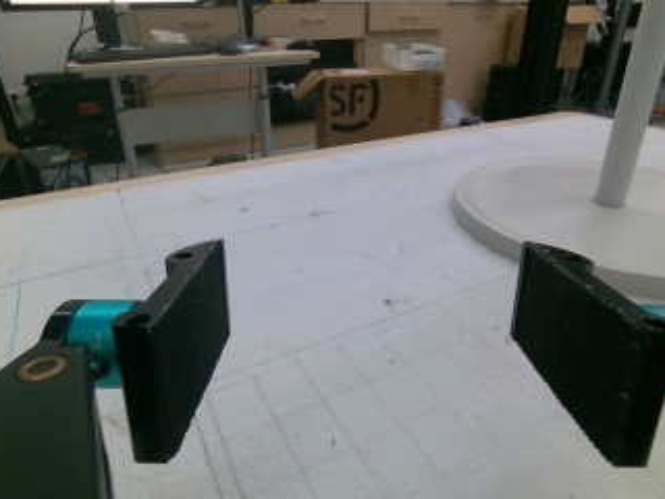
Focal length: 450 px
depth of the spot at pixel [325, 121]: 1881 millimetres
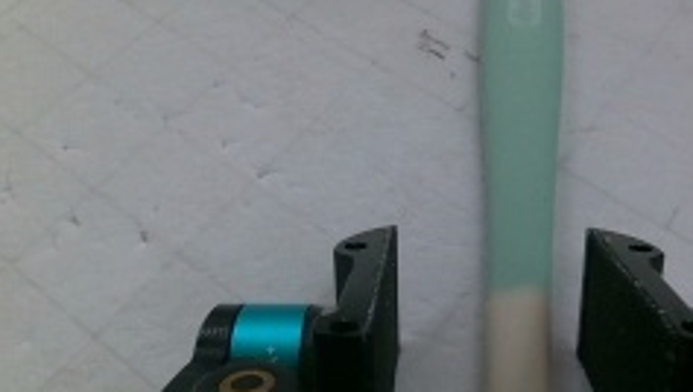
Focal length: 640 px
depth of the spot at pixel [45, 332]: 115 millimetres
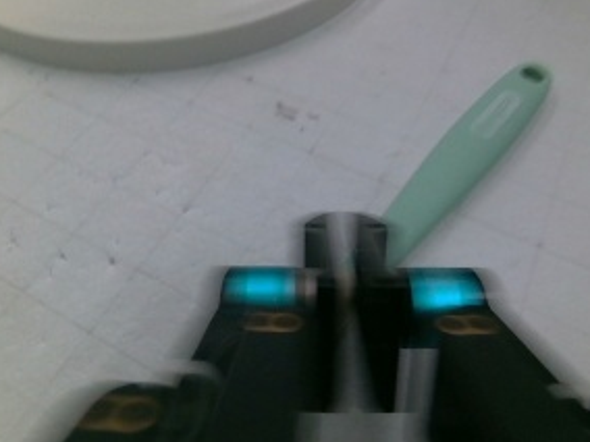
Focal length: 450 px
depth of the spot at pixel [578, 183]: 136 millimetres
